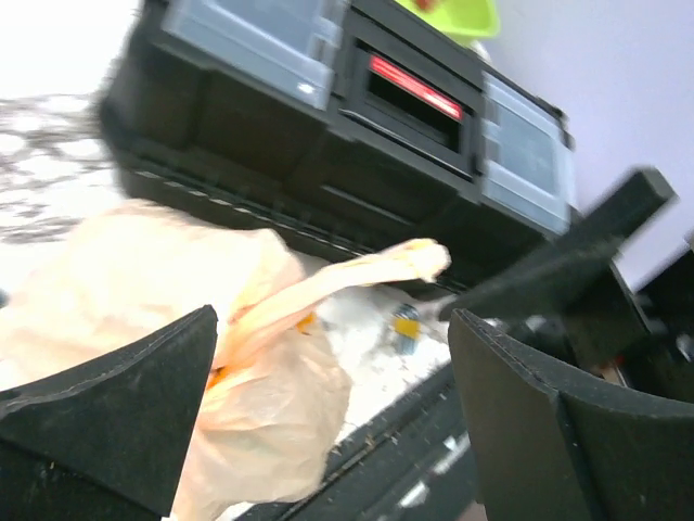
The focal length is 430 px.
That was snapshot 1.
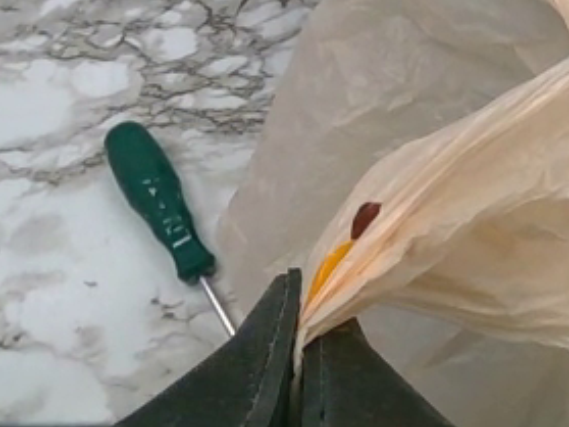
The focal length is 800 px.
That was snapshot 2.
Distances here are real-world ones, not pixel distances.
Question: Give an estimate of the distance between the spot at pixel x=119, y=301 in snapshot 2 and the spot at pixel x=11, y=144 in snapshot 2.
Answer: That's roughly 10.8cm.

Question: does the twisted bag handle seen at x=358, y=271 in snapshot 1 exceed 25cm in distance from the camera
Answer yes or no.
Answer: no

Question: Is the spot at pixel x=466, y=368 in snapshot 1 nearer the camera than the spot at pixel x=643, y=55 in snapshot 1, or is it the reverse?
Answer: Should be the spot at pixel x=466, y=368 in snapshot 1.

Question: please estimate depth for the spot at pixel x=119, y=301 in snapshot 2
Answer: It's about 38.4cm away.

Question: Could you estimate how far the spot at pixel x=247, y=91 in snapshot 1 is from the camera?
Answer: Close to 26.5cm.

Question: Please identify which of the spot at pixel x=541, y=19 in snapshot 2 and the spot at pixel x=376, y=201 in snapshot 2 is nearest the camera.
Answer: It's the spot at pixel x=376, y=201 in snapshot 2.

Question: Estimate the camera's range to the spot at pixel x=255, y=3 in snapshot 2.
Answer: Approximately 44.4cm.

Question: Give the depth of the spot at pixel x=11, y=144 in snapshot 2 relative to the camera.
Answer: Somewhere near 42.3cm.

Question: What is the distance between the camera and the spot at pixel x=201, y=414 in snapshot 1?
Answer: 21.2cm.

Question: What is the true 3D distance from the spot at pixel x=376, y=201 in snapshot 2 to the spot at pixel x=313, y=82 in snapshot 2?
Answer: About 11.5cm, straight-line.

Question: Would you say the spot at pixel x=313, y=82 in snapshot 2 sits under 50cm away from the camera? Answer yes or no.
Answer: yes

